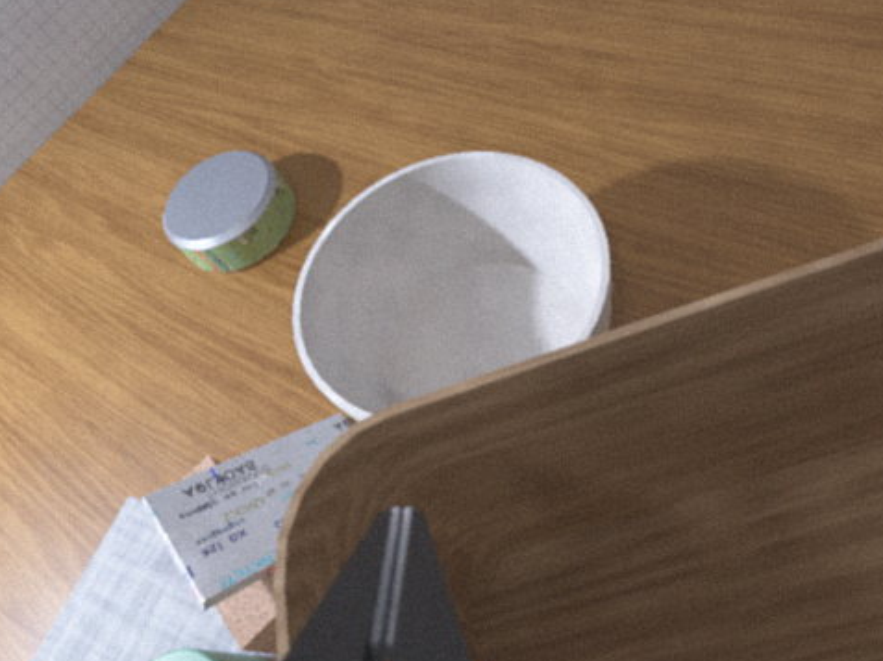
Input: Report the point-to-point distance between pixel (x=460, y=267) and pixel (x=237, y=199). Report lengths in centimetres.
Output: 15.9
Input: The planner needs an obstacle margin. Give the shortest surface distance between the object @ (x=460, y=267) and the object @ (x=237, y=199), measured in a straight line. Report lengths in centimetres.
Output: 10.3
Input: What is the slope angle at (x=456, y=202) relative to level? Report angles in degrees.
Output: 84
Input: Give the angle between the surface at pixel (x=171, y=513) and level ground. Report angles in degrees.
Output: 35
